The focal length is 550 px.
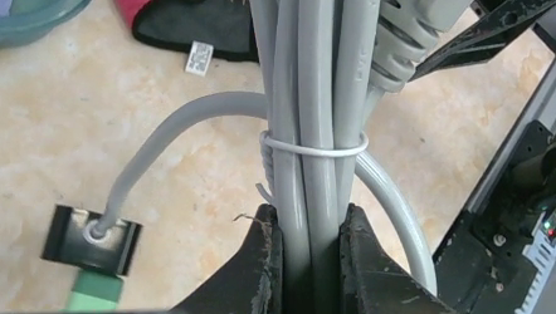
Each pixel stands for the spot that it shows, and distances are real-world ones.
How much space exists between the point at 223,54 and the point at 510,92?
388mm

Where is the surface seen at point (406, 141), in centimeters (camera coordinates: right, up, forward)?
(14.8, 1.8, 61.5)

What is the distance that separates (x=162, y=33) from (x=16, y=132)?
0.532 feet

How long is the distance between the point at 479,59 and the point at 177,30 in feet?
0.969

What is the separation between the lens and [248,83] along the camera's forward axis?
1.860 feet

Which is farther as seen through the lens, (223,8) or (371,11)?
(223,8)

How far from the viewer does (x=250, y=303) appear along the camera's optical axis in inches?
3.27

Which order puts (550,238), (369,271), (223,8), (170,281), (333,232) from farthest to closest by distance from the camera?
1. (550,238)
2. (223,8)
3. (170,281)
4. (333,232)
5. (369,271)

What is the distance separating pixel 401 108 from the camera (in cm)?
62.6

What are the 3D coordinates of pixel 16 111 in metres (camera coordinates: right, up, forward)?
(-0.224, 0.040, 0.481)

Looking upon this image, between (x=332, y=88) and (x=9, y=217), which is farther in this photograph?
(x=9, y=217)

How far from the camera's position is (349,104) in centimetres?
11.4

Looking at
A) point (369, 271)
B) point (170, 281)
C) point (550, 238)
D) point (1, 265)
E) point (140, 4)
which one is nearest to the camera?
point (369, 271)

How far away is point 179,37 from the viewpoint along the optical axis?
21.52 inches

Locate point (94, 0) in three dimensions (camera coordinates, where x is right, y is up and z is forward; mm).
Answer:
(-176, 152, 535)

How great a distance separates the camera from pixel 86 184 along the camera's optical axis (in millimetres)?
482

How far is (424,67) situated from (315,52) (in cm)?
30.0

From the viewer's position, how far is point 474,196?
623 mm

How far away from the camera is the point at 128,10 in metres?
0.523

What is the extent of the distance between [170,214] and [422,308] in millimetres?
437

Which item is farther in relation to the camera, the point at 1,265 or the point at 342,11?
the point at 1,265

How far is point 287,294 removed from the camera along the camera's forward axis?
4.78 inches

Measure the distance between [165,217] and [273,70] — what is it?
40.3cm
